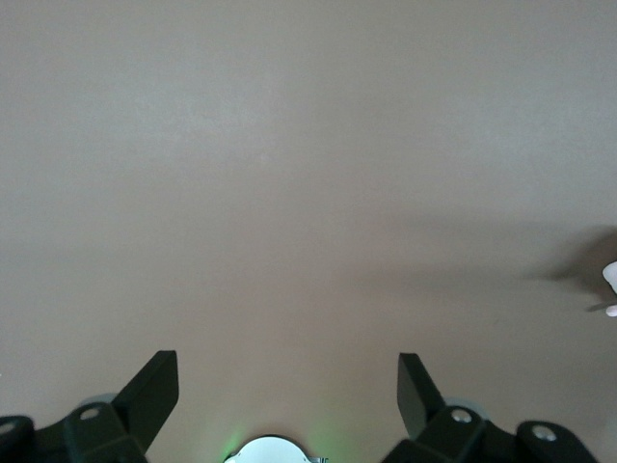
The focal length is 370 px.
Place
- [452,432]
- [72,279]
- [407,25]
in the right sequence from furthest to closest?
1. [72,279]
2. [407,25]
3. [452,432]

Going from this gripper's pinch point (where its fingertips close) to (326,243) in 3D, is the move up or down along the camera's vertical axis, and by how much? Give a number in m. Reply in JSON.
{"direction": "up", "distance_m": 0.049}

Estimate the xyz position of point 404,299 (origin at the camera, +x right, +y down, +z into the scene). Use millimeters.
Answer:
(156, 107, 626)

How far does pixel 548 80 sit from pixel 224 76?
48.6cm

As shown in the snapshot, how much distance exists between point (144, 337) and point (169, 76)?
0.441 m

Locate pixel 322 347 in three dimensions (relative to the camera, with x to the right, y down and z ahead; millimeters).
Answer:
(19, 195, 650)

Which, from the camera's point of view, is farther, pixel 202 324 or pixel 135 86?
pixel 202 324

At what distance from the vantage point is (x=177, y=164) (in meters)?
0.597

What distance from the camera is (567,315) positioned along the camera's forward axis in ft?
2.031

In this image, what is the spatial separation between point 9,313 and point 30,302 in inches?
1.87

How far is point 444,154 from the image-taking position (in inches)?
22.80

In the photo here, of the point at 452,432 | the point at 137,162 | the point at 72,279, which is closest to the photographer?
the point at 452,432

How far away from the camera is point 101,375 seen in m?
0.679

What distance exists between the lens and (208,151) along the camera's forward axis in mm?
591

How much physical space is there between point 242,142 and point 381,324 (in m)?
0.378

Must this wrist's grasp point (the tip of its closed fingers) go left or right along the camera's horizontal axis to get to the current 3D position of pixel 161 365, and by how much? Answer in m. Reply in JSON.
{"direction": "left", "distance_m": 0.044}

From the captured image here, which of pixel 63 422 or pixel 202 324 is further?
pixel 202 324

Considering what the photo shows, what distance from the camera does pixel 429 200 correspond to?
0.593 m

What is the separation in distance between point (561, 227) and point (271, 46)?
53.4 cm

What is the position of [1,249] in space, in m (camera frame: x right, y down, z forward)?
(-0.534, 0.024, 0.638)

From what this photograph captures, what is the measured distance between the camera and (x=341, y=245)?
0.613 meters

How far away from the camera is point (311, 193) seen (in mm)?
599

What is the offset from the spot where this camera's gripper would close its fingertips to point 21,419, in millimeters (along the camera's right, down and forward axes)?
(-68, -13, -64)

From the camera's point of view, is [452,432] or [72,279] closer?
[452,432]

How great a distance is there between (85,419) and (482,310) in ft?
2.073

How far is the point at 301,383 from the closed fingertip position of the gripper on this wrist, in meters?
0.540

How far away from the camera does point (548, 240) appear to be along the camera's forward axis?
23.48 inches
